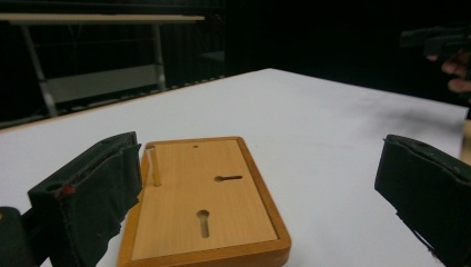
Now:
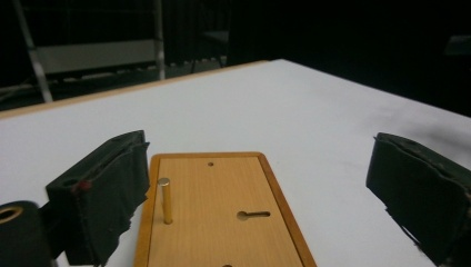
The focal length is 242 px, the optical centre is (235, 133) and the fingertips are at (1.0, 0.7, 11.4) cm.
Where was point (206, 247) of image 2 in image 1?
[187, 200]
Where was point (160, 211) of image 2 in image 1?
[151, 178]
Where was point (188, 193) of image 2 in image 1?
[174, 166]
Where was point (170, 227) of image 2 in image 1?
[159, 188]
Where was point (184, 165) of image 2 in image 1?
[173, 148]
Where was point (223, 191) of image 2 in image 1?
[204, 164]
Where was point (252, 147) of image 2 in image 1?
[234, 133]
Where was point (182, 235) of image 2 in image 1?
[168, 193]
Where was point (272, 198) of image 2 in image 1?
[245, 166]
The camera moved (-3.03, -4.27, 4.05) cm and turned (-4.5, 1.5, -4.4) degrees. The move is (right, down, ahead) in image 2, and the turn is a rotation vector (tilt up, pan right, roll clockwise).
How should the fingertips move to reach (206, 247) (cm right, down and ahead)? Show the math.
In image 1: (187, 200)
Lens distortion: small
With the camera's turn undone = (187, 200) rotated by (4.5, -1.5, 4.4) degrees = (177, 176)
Parallax in y = 176 - 247 = -71 px
Pixels from centre = 176 - 133 = 43 px
Depth = (focal length * move down - pixels from centre * move ahead) / parallax = (242 * (-4.27) - 43 * 4.05) / (-71) = (-1033.34 - 174.15) / (-71) = -1207.49 / (-71) = 17.0 cm
Right of the camera = (x - centre x) * depth / focal length = (206 - 235) * 17.0 / 242 = -2.0 cm
Down from the camera = (y - centre y) * depth / focal length = (247 - 133) * 17.0 / 242 = 8.0 cm
Offset = (right, down, depth) - fingertips = (-2.0, 8.0, 17.0) - (1.0, 0.7, 11.4) = (-3.0, 7.3, 5.6) cm
Between the fingers? no
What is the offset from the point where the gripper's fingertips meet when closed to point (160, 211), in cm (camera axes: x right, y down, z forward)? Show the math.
In image 1: (151, 178)
Lens distortion: small
With the camera's turn undone = (151, 178) rotated by (4.5, -1.5, 4.4) degrees = (142, 152)
Parallax in y = 152 - 211 = -59 px
Pixels from centre = 152 - 133 = 19 px
Depth = (focal length * move down - pixels from centre * move ahead) / parallax = (242 * (-4.27) - 19 * 4.05) / (-59) = (-1033.34 - 76.95) / (-59) = -1110.29 / (-59) = 18.8 cm
Right of the camera = (x - centre x) * depth / focal length = (160 - 235) * 18.8 / 242 = -5.8 cm
Down from the camera = (y - centre y) * depth / focal length = (211 - 133) * 18.8 / 242 = 6.1 cm
Offset = (right, down, depth) - fingertips = (-5.8, 6.1, 18.8) - (1.0, 0.7, 11.4) = (-6.8, 5.4, 7.4) cm
Between the fingers? no
